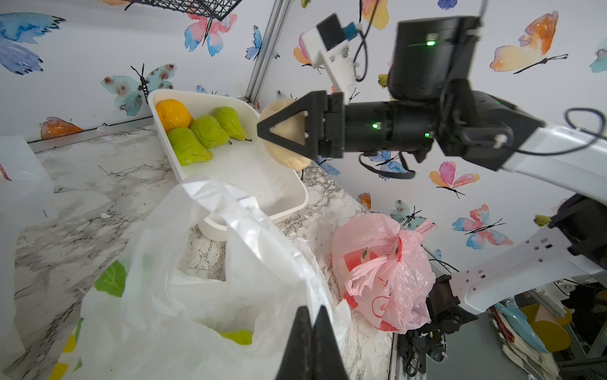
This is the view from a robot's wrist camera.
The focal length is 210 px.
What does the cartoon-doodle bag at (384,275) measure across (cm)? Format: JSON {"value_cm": 19.7}
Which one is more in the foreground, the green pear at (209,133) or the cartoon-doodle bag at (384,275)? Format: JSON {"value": "cartoon-doodle bag"}
